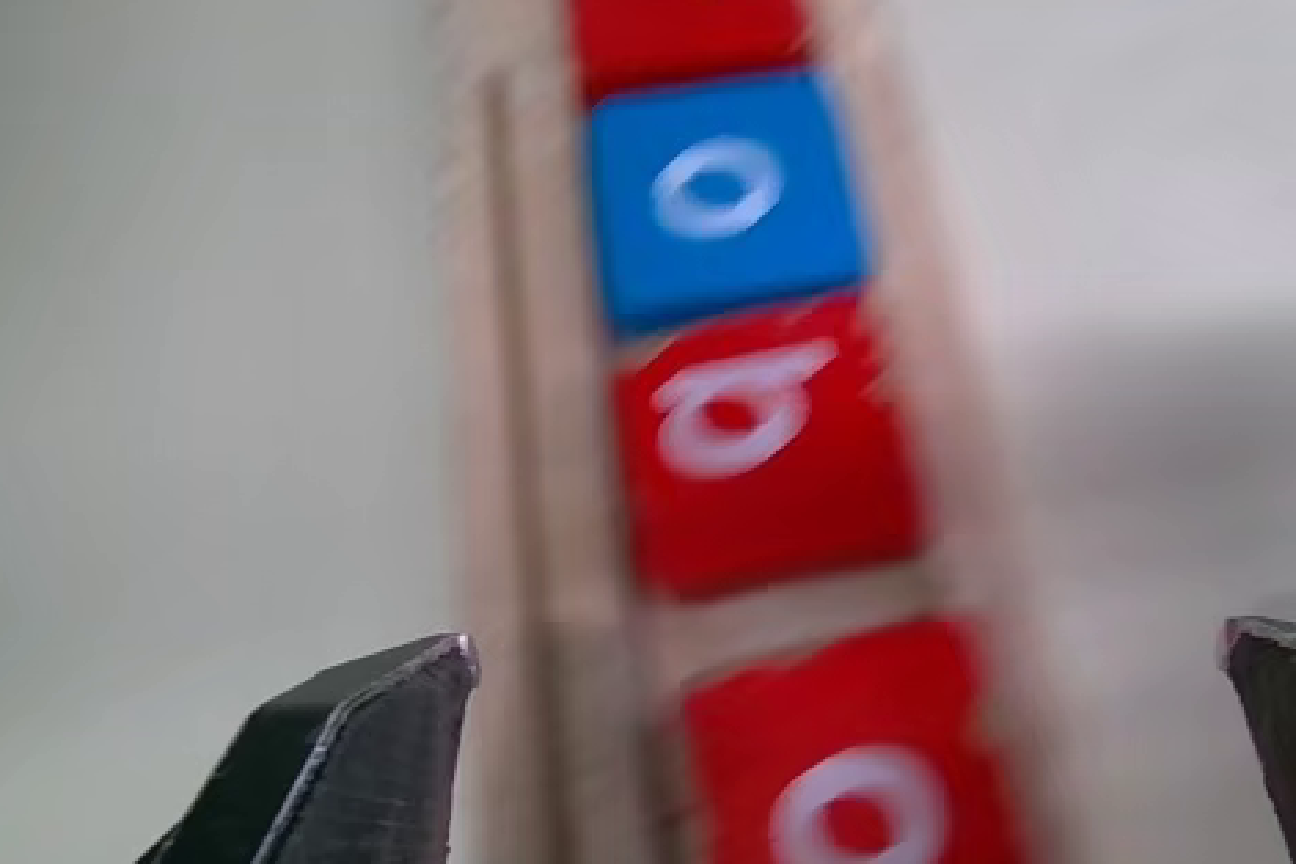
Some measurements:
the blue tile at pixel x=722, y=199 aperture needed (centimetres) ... 3.1
